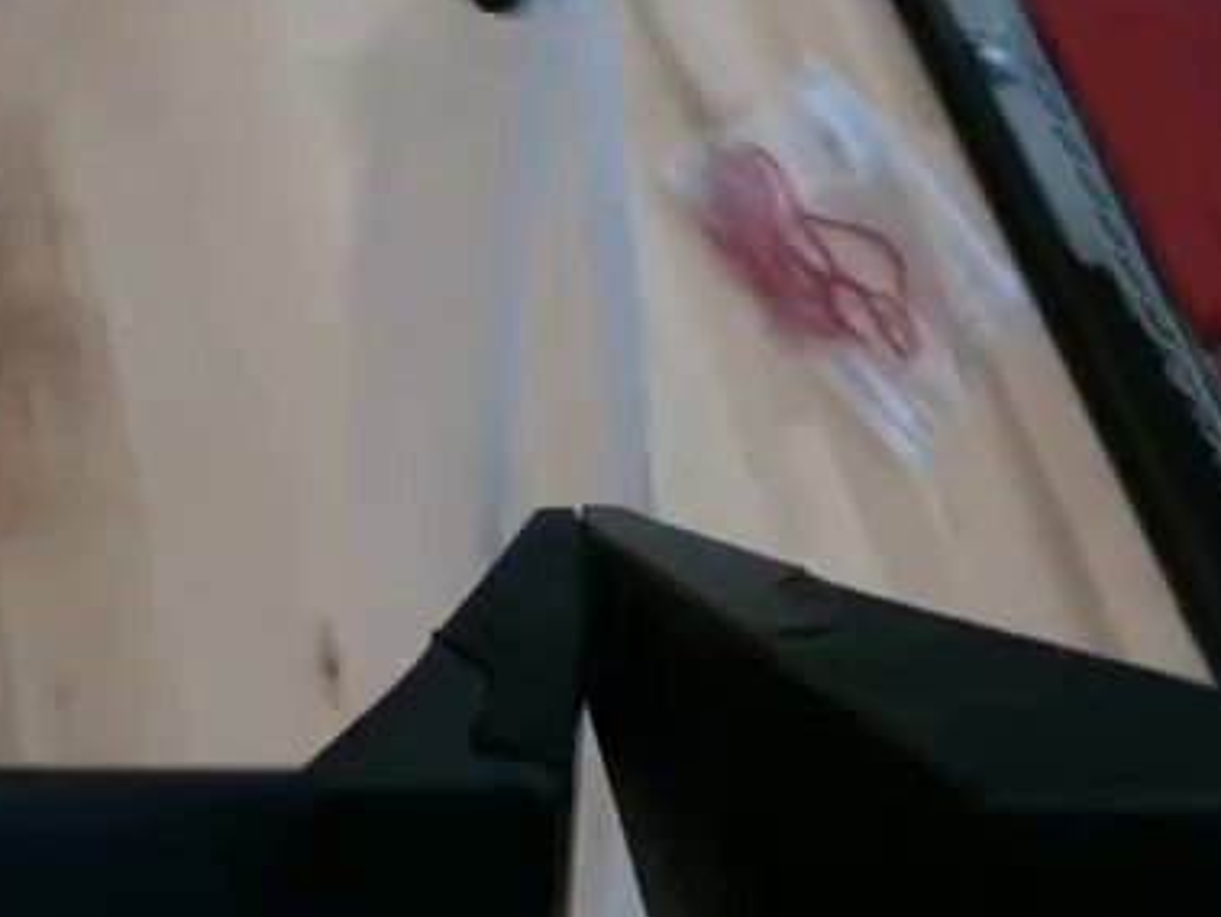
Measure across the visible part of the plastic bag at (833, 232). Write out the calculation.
Actual span ≈ 15.8 cm
Edges: (741, 123), (965, 386)
Span in the image = √((965 - 741)² + (386 - 123)²) = 345 px
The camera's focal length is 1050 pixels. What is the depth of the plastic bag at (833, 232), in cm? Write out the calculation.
Depth = focal length × actual span / span in the image = 1050 × 15.8 / 345 = 48.1 cm
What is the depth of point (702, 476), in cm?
38.8
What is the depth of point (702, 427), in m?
0.397
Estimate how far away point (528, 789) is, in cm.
3.4
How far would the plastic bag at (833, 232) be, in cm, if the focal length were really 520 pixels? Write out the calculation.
Depth = focal length × actual span / span in the image = 520 × 15.8 / 345 = 23.8 cm
